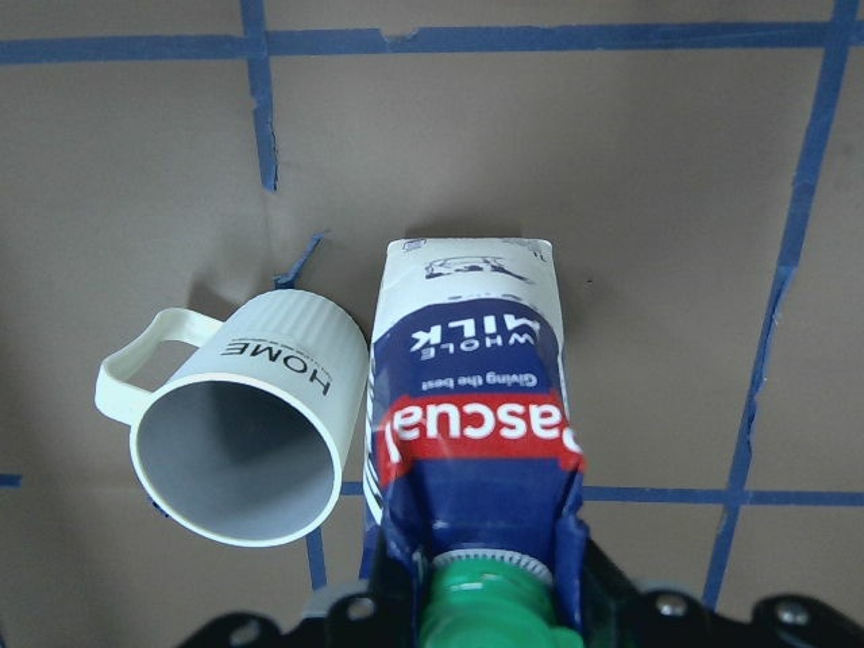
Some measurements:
Q: Which direction, left or right from the camera's perspective, does the green cap at pixel <488, 604> travel if someone pushes it directly away from the cup?
A: right
Q: Pulled directly away from the camera, would the cup lead the way ahead of the green cap at pixel <488, 604>?
A: yes
Q: If a radar at the camera scanned the scene, which of the green cap at pixel <488, 604> or the cup would give the longer echo delay?
A: the cup
Q: If the cup were nudged toward the picture's centre line, which way would it travel, right or left?
A: right
